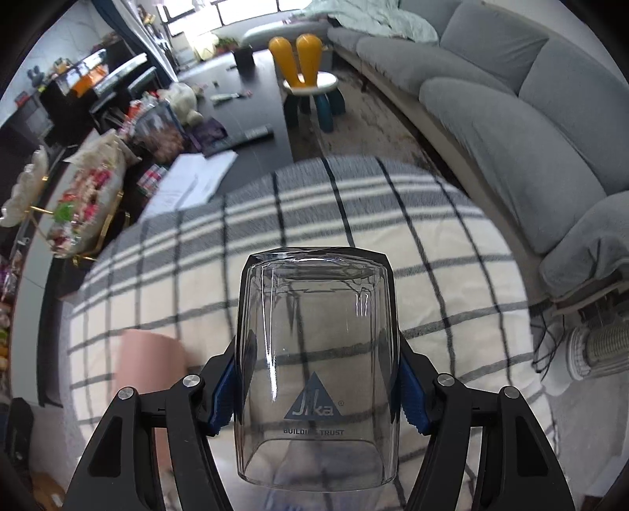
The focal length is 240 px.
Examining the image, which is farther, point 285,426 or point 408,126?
point 408,126

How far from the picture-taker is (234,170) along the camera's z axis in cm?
41.1

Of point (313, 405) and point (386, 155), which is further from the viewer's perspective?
point (386, 155)

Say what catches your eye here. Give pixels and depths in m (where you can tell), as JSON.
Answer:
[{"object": "clear glass", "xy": [315, 374]}, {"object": "checked cloth", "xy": [452, 295], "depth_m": 0.192}]

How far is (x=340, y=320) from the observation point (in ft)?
0.288

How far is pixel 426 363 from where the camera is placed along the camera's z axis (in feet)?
0.280

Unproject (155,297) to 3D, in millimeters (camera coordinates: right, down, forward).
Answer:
(-177, 30, 219)

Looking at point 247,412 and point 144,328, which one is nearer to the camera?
point 247,412

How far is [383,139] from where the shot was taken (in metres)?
1.005

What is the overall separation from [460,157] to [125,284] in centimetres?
87.8

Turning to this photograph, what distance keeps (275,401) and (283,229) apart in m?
0.180

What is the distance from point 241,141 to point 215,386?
496 mm

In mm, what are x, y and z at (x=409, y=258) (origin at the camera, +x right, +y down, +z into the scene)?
(83, -11, 210)

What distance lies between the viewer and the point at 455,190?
23.9 cm

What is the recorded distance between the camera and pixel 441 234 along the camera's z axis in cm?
21.6

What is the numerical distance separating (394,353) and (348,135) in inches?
46.04

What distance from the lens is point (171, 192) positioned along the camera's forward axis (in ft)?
1.307

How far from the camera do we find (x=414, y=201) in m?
0.234
